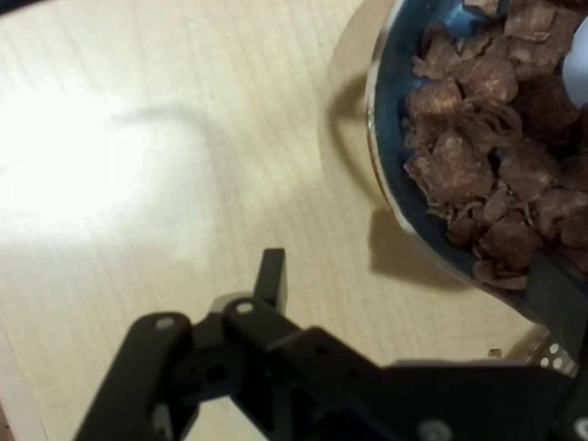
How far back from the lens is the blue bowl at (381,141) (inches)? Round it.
8 in
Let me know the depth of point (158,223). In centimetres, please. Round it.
24 cm
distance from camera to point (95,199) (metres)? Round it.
0.24 m
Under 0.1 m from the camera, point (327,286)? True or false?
false
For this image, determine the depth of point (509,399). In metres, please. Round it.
0.08 m
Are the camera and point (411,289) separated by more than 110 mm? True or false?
true
